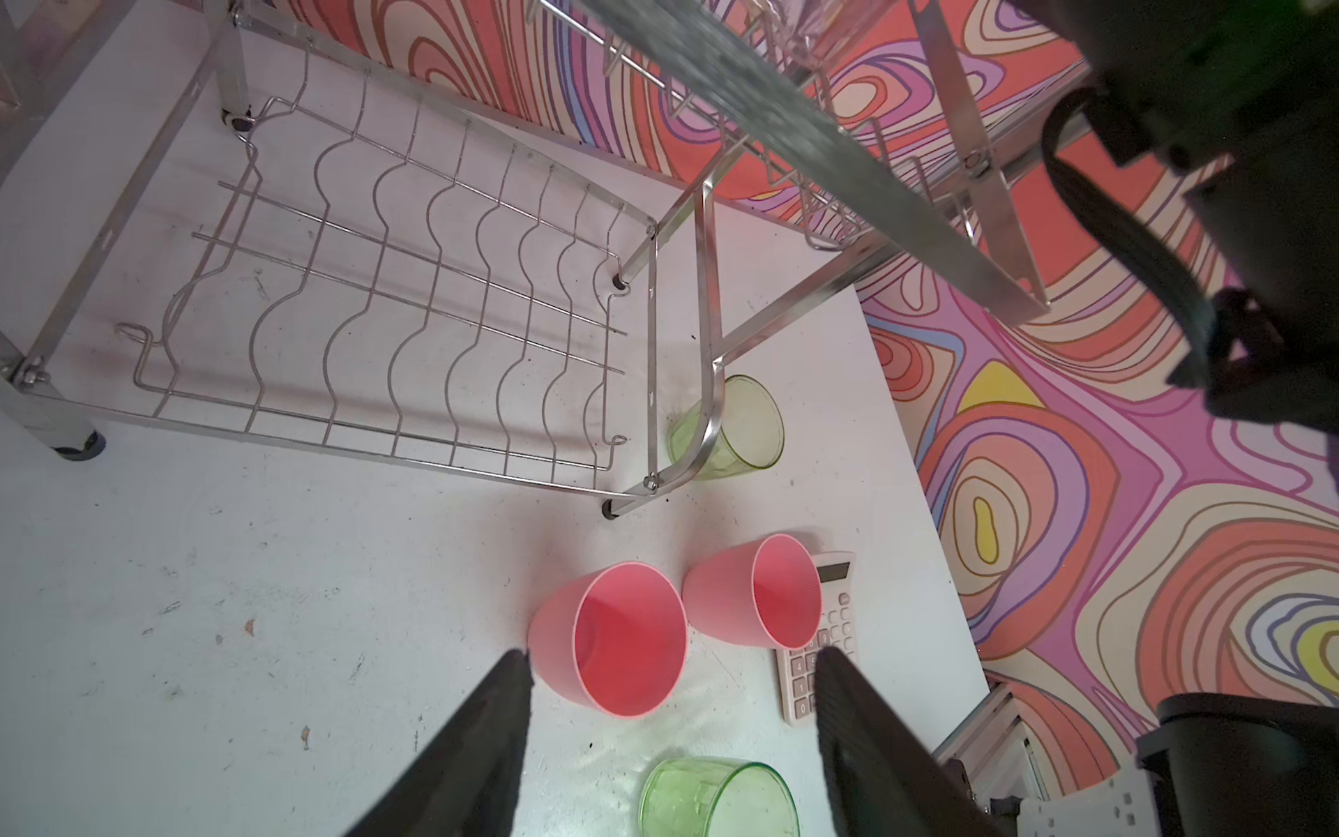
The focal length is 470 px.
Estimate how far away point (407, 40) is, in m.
0.425
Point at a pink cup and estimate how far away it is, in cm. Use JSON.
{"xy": [750, 594], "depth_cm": 34.2}
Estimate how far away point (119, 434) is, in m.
0.251
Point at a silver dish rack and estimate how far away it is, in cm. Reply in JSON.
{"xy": [439, 344], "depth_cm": 36.6}
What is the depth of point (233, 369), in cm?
28.7
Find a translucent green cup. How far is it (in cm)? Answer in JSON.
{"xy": [704, 797], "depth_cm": 29.6}
